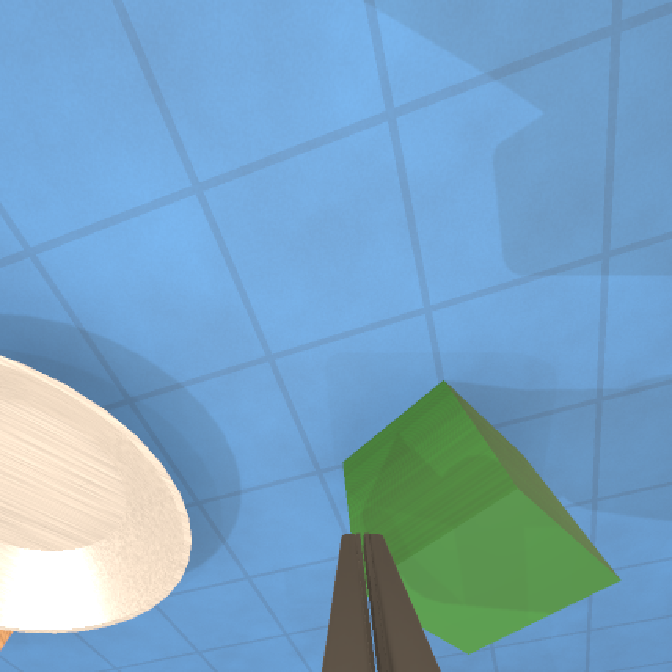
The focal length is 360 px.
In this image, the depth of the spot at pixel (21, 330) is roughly 0.122 m.
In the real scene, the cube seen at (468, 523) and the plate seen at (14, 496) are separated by 0.187 m, point to point.
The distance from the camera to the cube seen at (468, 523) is 0.093 m.
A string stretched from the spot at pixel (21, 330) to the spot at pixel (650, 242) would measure 0.217 m.
